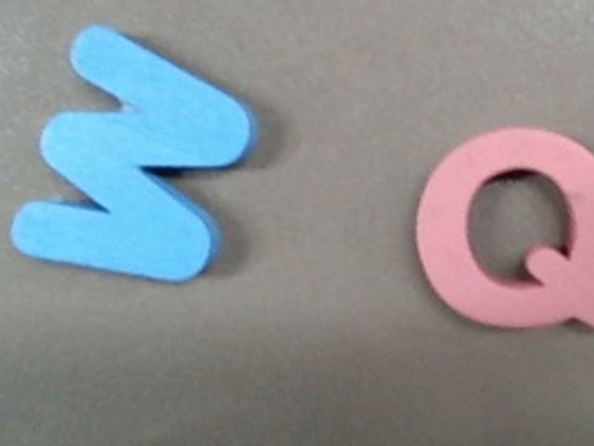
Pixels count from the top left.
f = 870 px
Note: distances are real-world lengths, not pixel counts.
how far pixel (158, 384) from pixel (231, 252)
0.026 m

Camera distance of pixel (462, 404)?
0.143 m

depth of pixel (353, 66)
0.143 m

